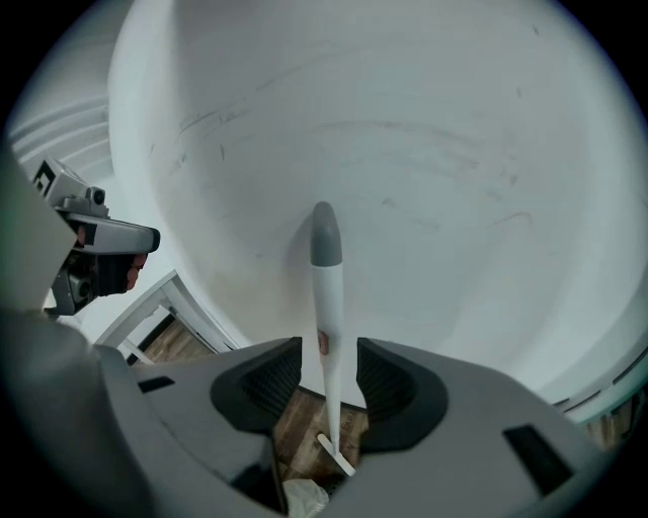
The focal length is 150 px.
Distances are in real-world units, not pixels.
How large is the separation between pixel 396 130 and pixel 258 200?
11.8cm

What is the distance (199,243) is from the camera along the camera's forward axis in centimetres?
22.0

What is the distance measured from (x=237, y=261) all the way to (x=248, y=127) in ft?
0.53

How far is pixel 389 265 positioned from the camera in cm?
11.3

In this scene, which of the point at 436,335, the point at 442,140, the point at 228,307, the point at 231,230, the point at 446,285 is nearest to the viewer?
the point at 442,140

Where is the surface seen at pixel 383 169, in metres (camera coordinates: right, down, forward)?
(0.034, -0.055, 0.080)

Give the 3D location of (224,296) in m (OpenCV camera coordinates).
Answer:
(-0.229, 0.079, 0.304)

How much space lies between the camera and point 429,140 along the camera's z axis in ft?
0.20

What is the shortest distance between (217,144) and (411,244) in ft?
0.63

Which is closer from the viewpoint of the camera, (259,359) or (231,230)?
(259,359)

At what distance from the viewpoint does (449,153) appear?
0.06 meters

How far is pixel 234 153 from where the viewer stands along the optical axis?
0.353ft

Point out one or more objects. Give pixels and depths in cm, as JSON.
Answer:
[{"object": "white handle", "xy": [327, 303], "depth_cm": 10.3}]

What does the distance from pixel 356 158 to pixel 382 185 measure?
0.02 meters

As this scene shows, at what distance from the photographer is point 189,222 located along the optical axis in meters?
0.20

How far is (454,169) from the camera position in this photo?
6.3cm

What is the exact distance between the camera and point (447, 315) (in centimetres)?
11.5

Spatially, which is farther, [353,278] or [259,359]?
[353,278]
